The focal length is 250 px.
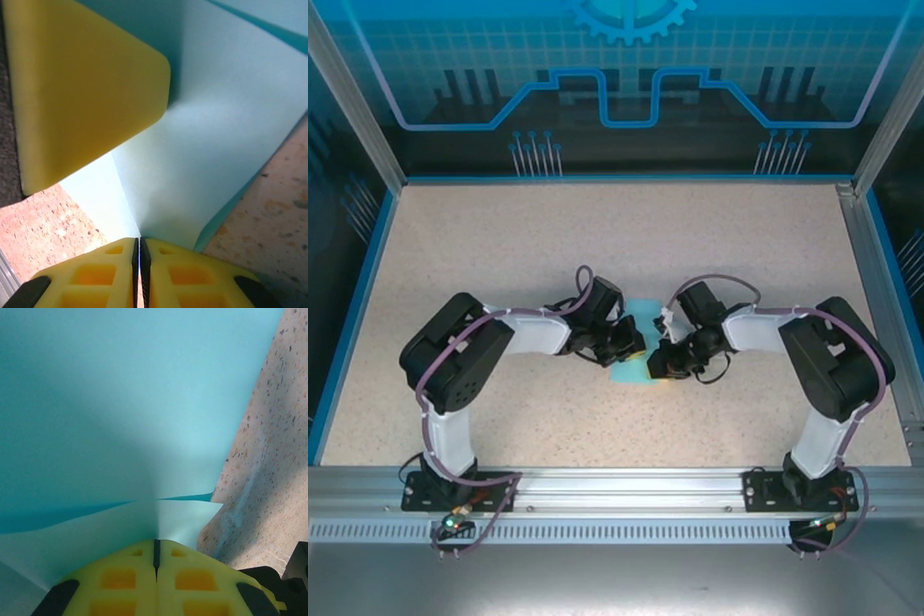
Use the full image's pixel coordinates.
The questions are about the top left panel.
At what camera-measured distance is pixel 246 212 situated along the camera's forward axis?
0.208ft

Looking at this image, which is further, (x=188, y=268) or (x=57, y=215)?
(x=57, y=215)

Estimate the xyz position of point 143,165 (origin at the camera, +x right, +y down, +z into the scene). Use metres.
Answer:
(-0.003, 0.004, 0.082)

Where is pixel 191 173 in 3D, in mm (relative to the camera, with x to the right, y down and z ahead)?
(10, 5, 71)

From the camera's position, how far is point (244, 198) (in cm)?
6.3

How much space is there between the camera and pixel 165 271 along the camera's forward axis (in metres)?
0.066

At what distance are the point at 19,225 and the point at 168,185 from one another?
0.539 ft

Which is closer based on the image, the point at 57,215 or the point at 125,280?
the point at 125,280

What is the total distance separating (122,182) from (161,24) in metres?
0.053

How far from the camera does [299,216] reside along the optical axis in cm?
5.6

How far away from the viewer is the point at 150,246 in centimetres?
8.0

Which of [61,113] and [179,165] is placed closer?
[61,113]

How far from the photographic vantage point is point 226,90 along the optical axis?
58 mm

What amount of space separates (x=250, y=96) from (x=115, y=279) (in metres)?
0.053

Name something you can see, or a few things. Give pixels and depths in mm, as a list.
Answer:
- paper [233, 109]: 59 mm

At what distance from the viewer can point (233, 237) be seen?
68mm

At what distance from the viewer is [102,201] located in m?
0.104
